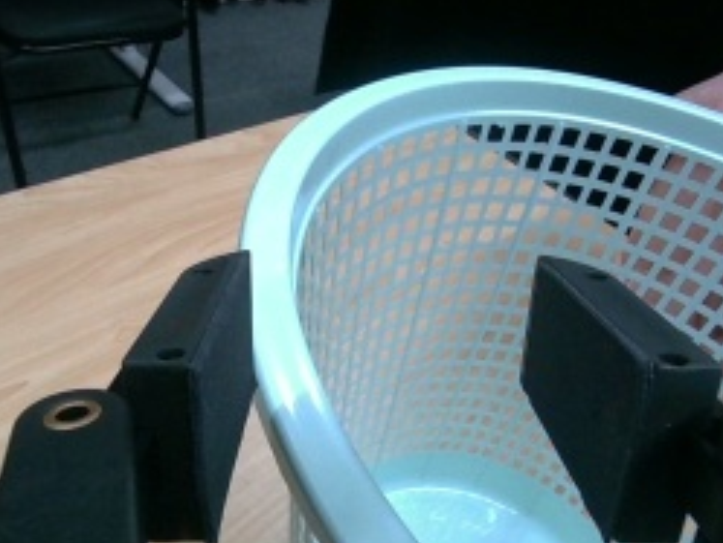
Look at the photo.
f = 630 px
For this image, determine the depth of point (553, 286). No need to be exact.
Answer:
Close to 10 cm.
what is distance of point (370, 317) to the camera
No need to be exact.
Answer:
Roughly 25 cm from the viewpoint.
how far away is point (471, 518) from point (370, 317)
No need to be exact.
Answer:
Approximately 12 cm.
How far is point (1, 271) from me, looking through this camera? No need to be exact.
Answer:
Around 46 cm.
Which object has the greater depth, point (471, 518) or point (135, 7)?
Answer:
My answer is point (135, 7).
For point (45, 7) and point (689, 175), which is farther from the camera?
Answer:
Point (45, 7) lies farther out.
